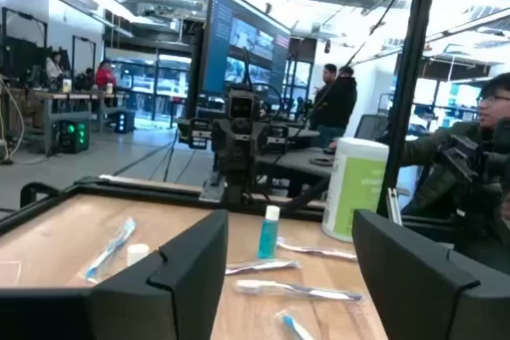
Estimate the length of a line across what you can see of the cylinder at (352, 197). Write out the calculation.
Physical span ≈ 21.3 cm
Edges: (344, 241), (364, 140)
Apparent span = √((364 - 344)² + (241 - 140)²) = 103 px
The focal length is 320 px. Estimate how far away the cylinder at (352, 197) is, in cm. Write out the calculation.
Depth = focal length · physical span / apparent span = 320 · 21.3 / 103 = 66.2 cm
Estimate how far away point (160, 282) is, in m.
0.06
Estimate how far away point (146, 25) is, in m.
5.55
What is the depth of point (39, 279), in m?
0.41
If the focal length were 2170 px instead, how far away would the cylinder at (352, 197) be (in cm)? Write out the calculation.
Depth = focal length · physical span / apparent span = 2170 · 21.3 / 103 = 448.7 cm
